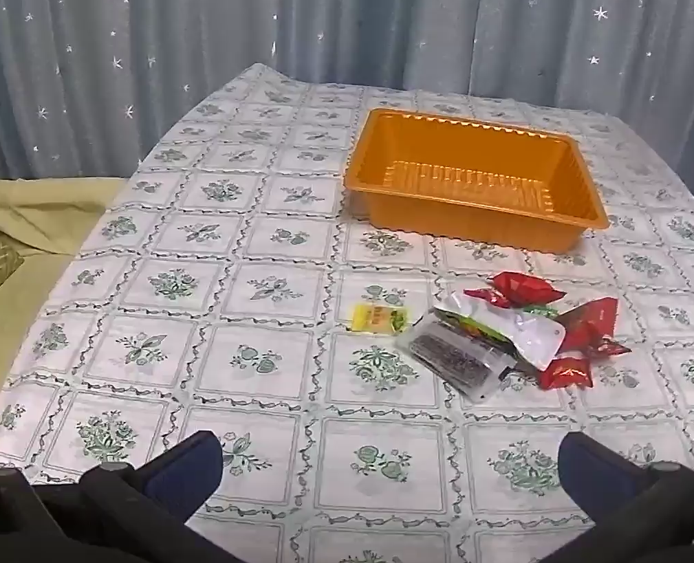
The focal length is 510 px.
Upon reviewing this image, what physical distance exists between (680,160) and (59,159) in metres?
1.530

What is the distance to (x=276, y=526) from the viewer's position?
0.293 m

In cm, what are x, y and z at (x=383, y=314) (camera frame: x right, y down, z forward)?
(3.1, 2.8, 44.1)

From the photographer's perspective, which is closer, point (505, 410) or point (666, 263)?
point (505, 410)

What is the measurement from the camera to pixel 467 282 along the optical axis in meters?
0.487

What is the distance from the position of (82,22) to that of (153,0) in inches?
6.98

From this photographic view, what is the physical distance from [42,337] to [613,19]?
1065 millimetres

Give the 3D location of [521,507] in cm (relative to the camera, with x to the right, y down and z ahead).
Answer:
(11.3, 14.9, 30.1)

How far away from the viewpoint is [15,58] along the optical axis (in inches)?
36.77

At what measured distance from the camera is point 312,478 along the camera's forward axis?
321 millimetres

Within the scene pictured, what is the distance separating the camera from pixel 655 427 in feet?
1.134

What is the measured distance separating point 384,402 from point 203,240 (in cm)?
27.6

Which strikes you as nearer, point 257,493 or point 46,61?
point 257,493

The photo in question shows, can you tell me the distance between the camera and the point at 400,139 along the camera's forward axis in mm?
650

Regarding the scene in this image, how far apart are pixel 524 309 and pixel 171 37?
2.927ft

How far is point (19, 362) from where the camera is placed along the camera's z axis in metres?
0.401

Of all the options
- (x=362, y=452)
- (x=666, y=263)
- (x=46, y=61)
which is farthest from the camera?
(x=46, y=61)

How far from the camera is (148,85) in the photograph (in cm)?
99.0

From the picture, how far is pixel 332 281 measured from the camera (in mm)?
481

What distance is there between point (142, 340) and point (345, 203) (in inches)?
11.23

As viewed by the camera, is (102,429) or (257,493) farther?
(102,429)

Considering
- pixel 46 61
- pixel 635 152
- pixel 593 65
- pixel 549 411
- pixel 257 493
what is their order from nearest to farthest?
pixel 257 493, pixel 549 411, pixel 635 152, pixel 593 65, pixel 46 61

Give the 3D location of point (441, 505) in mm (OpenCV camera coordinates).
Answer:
(59, 144, 304)
